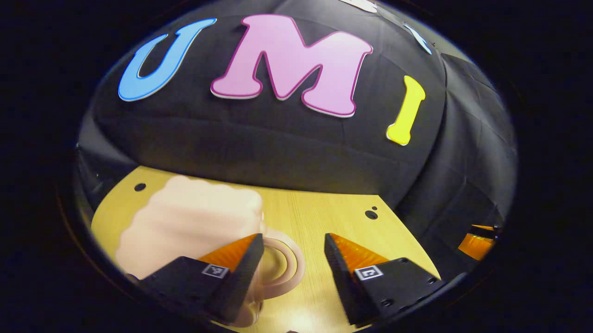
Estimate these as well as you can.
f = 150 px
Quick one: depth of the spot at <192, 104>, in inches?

10.4 in.

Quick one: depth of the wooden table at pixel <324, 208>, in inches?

20.2 in.

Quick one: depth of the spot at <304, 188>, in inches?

21.8 in.

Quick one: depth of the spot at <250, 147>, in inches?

15.6 in.

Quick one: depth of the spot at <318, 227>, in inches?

16.6 in.

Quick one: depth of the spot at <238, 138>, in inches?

14.4 in.

